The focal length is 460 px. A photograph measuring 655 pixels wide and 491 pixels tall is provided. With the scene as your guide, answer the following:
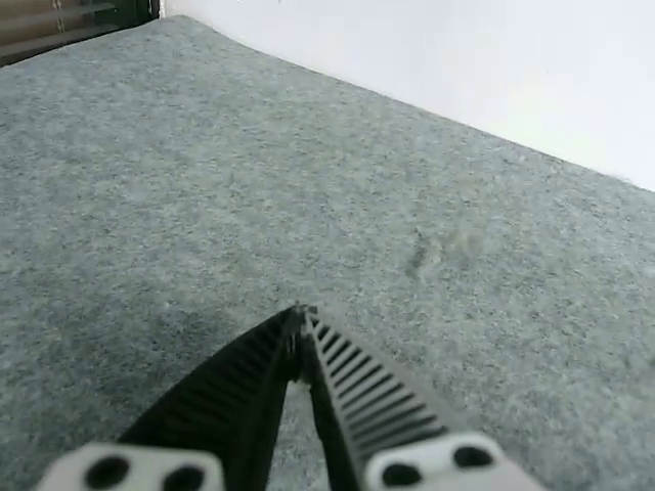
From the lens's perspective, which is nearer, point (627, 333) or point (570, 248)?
point (627, 333)

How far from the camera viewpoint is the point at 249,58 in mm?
503

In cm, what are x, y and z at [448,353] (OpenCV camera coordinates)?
(6.6, 5.9, 25.2)

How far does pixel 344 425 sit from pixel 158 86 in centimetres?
41.9

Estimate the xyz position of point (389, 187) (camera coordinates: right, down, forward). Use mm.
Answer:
(48, -45, 359)

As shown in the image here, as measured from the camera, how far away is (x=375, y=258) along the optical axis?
299mm

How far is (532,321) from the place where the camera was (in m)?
0.28

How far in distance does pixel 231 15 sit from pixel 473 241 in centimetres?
38.6

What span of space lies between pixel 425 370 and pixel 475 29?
1.023 feet

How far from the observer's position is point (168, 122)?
387 millimetres

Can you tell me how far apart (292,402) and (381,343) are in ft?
0.20

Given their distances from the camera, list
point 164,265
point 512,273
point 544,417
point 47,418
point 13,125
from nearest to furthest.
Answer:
point 47,418, point 544,417, point 164,265, point 512,273, point 13,125

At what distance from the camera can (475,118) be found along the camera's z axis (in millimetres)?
447

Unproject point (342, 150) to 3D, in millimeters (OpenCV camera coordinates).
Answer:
(12, -80, 390)

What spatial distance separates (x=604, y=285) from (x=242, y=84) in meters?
0.36

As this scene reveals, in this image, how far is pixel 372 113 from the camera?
44.6 centimetres

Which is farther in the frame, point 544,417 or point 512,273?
point 512,273

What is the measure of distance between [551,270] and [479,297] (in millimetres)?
65

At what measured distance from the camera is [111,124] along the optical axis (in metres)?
0.37

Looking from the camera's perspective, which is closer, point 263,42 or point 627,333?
point 627,333

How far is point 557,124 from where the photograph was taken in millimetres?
416

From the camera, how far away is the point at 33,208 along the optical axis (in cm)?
29.3

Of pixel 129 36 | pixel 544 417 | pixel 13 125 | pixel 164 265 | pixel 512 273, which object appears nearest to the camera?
pixel 544 417
